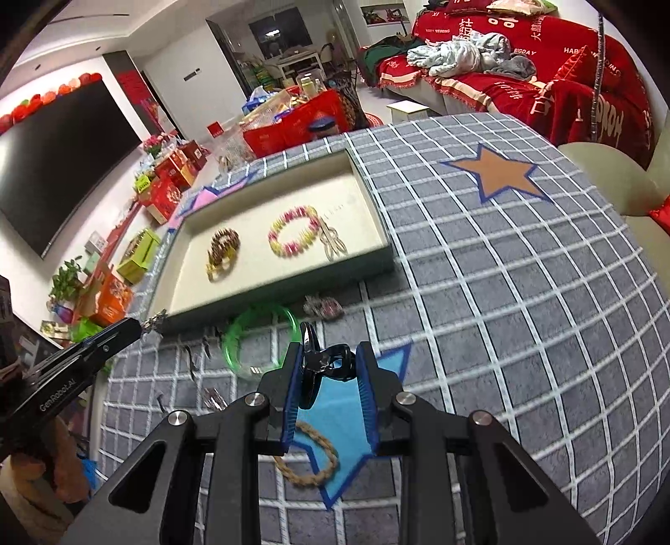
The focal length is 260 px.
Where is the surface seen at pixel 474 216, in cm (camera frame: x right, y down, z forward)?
(15.4, -7.3, 23.3)

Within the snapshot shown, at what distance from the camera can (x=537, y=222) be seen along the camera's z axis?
0.662 feet

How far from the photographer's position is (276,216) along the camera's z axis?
1.083 ft

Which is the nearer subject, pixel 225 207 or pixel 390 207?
pixel 390 207

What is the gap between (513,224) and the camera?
21.1 centimetres

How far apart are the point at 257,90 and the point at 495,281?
3.972 ft

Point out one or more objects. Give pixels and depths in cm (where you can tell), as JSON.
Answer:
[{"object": "blue star", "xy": [348, 415], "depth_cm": 16.8}, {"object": "orange star", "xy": [501, 174], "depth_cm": 25.7}, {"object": "silver trinket", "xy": [216, 398], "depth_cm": 20.2}, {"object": "green bangle", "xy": [260, 340]}, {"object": "black hair clip", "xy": [325, 365], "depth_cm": 11.0}, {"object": "dark pink pendant", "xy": [325, 306], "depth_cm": 21.9}]

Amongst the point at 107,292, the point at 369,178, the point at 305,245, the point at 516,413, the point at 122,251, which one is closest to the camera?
the point at 516,413

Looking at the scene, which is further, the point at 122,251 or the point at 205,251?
the point at 122,251

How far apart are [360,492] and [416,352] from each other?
0.110 metres

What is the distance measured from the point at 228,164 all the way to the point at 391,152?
0.687 m

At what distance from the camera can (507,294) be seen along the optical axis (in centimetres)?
17.7

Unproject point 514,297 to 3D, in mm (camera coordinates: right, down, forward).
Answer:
(155, 9, 173)

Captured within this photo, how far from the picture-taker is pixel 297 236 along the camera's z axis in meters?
0.289

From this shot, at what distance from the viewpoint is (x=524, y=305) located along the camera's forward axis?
0.544 feet

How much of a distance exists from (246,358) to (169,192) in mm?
2442

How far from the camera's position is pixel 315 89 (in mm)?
903

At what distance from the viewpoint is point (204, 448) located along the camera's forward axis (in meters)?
0.060
